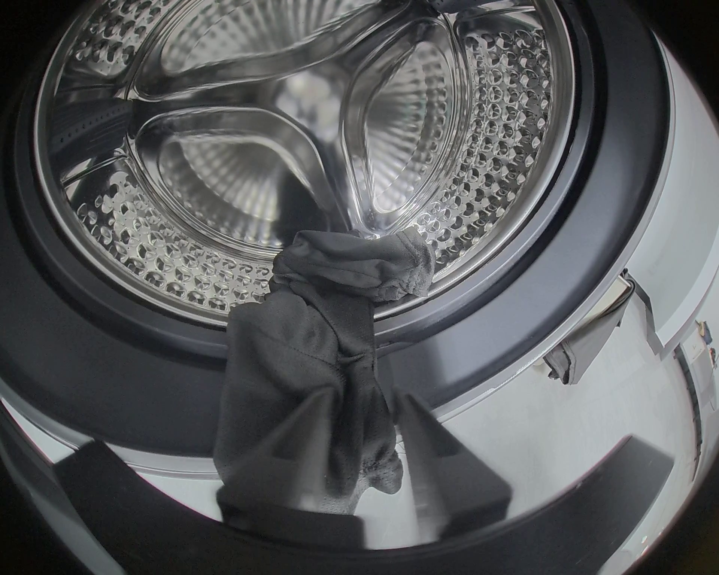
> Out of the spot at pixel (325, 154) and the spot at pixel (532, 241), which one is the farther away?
The spot at pixel (325, 154).
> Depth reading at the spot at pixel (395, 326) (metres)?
About 0.138 m.
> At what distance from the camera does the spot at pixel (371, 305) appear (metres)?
About 0.139 m.
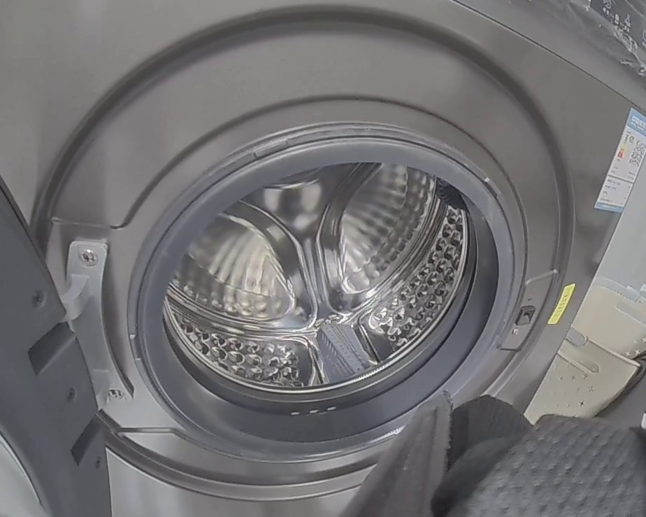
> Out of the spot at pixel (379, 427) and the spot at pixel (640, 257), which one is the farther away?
The spot at pixel (640, 257).
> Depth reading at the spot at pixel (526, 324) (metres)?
About 0.362 m.
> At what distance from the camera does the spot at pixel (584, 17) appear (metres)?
About 0.186 m.
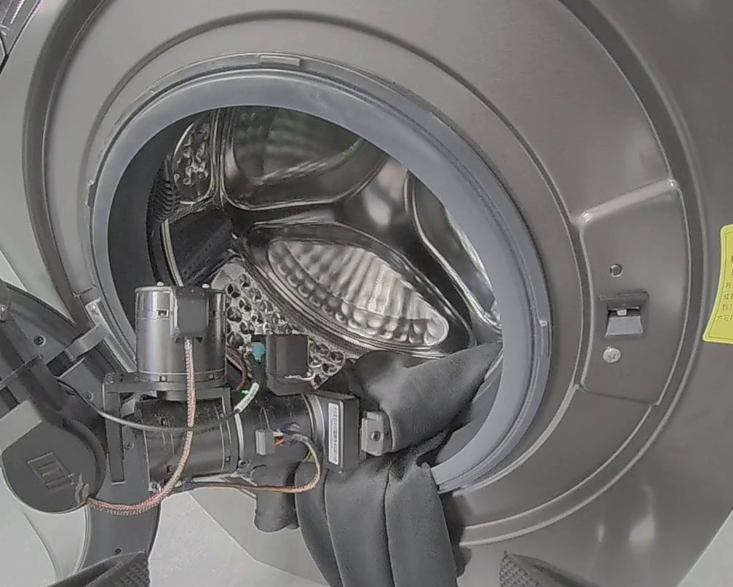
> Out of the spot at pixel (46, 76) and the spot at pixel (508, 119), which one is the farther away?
The spot at pixel (46, 76).
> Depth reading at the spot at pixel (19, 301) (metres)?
About 0.243 m.
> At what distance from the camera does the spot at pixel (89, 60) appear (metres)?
About 0.167 m.
